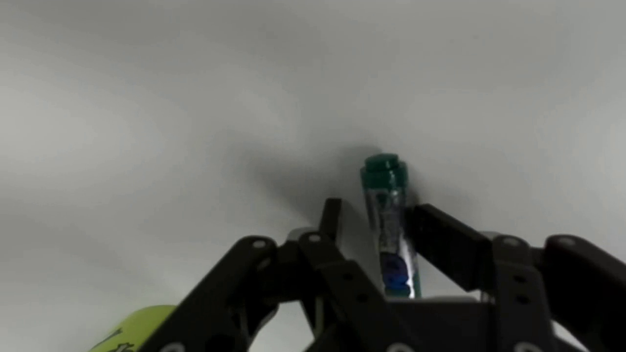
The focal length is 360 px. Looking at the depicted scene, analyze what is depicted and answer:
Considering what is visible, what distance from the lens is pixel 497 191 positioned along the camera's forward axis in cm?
16.4

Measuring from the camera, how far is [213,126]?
0.172 meters

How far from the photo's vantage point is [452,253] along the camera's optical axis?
14.0cm

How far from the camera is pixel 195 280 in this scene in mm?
194

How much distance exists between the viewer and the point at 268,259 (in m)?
0.116

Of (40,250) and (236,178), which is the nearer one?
(236,178)

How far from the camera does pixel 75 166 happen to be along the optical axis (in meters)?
0.186

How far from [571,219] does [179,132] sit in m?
0.187

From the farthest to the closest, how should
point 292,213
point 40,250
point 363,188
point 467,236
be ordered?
point 40,250, point 292,213, point 363,188, point 467,236

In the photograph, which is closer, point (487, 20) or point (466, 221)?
point (487, 20)

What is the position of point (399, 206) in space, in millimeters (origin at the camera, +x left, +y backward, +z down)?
(-36, -152, 12)

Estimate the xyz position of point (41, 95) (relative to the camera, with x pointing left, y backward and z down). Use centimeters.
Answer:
(13.6, -17.8, -4.1)

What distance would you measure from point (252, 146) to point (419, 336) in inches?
4.58

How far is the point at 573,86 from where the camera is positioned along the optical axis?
0.489 ft

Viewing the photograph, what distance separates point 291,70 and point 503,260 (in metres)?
0.113

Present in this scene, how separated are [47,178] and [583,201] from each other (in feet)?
0.862

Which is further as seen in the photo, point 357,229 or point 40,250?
point 40,250

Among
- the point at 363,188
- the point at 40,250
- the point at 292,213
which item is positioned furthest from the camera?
the point at 40,250

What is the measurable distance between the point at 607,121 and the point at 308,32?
131 millimetres

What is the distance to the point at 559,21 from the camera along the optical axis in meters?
0.144

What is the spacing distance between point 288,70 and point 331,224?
0.071m

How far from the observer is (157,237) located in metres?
0.190

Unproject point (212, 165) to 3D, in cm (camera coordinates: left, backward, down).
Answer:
(5.1, -17.7, -0.6)
